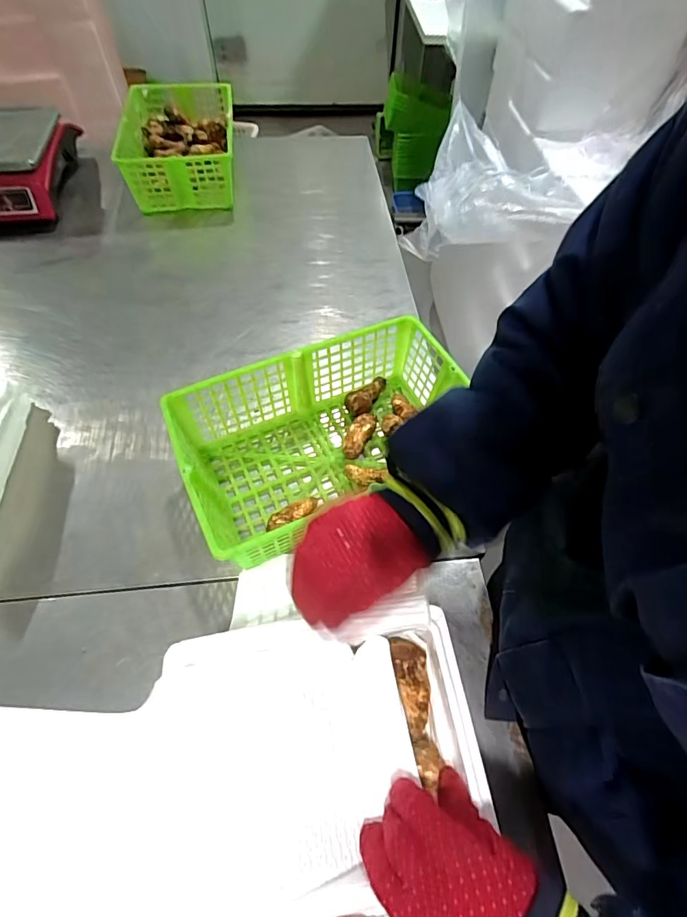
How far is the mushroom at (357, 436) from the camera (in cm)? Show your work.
Opposite edges: (370, 413), (346, 458)
Physical size ~ 6.8 cm
Size in pixels = sqrt((370 - 346)**2 + (458 - 413)**2) = 51 px
Focal length ~ 440 px
Depth = focal length * physical size / size in pixels = 440 * 6.8 / 51 = 58.7 cm
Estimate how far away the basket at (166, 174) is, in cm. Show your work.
Opposite edges: (170, 83), (170, 214)
Physical size ~ 26.3 cm
Size in pixels = 214 - 83 = 131 px
Depth = focal length * physical size / size in pixels = 440 * 26.3 / 131 = 88.3 cm
